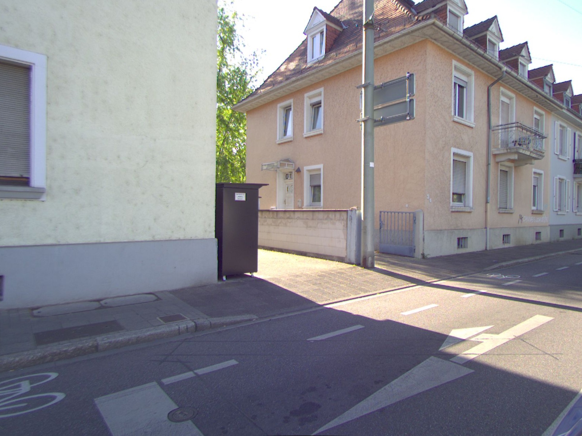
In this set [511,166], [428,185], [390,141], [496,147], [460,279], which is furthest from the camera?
[511,166]

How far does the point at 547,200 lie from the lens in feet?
63.5

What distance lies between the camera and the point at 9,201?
17.6 feet

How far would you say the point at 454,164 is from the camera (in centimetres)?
1333

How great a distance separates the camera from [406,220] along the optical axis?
488 inches

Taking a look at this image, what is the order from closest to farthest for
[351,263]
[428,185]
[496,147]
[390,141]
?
[351,263] < [428,185] < [390,141] < [496,147]

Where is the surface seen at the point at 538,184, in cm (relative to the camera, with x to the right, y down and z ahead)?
(1354, -179, 1919)

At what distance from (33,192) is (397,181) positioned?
34.9 feet

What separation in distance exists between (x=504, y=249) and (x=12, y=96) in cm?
1588

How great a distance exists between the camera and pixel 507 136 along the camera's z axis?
1471 centimetres

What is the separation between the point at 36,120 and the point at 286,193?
44.6 ft

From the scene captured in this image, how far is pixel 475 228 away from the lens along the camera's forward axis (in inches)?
553

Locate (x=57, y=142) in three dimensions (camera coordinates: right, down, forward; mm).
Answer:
(-3571, -1113, 5663)

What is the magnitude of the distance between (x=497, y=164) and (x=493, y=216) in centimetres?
220

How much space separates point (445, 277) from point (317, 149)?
29.3 feet

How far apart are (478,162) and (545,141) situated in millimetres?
8127

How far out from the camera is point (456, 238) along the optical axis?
13.1 m

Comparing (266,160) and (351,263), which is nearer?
(351,263)

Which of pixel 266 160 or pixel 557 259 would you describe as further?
pixel 266 160

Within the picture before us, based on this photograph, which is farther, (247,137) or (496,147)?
(247,137)

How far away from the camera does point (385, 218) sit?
13146 millimetres

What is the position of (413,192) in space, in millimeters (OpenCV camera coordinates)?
(4253, -861, 12346)

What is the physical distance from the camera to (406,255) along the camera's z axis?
11939 millimetres
